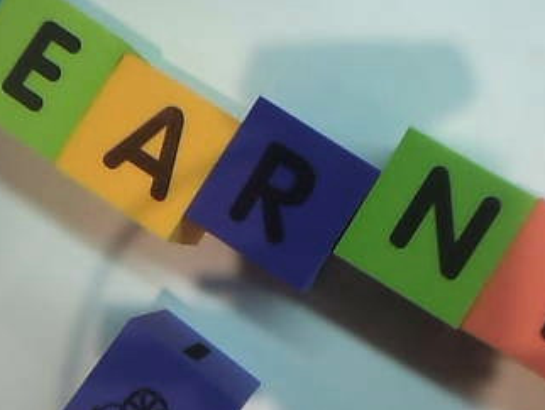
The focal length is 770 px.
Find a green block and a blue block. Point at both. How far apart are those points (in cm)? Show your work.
Green block: at (425, 173), depth ≈ 26.8 cm
Blue block: at (283, 192), depth ≈ 27.4 cm
Gap across the image ≈ 5.0 cm
Depth gap = 27.4 - 26.8 = 0.6 cm
Distance = sqrt(gap across the image^2 + depth gap^2) = sqrt(5.0^2 + 0.6^2) = 5.0 cm
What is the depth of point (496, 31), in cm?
31.7
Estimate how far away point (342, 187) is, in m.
0.271
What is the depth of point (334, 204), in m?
0.271
